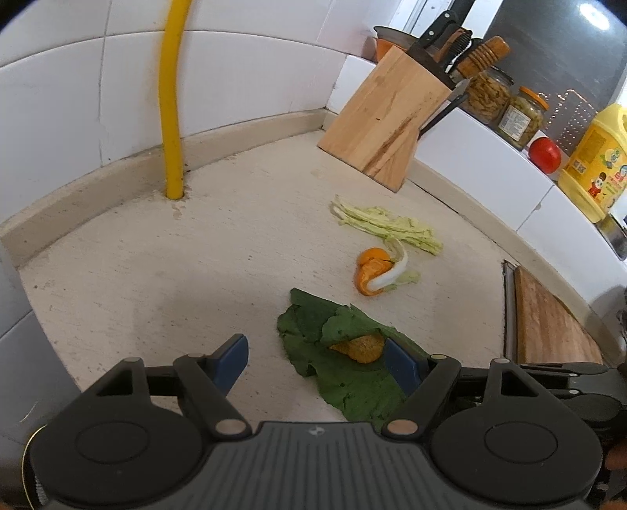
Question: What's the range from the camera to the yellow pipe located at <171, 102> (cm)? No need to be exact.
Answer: Somewhere near 22 cm.

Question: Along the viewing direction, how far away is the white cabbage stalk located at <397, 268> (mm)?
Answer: The camera is 288 mm from the white cabbage stalk located at <397, 268>.

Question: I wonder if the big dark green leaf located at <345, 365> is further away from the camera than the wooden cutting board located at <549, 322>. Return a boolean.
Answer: False

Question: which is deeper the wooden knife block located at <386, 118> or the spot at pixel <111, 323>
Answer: The wooden knife block located at <386, 118> lies farther out.

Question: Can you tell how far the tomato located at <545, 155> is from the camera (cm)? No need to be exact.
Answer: 38 cm from the camera.

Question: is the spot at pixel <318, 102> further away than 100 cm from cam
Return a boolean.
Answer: False

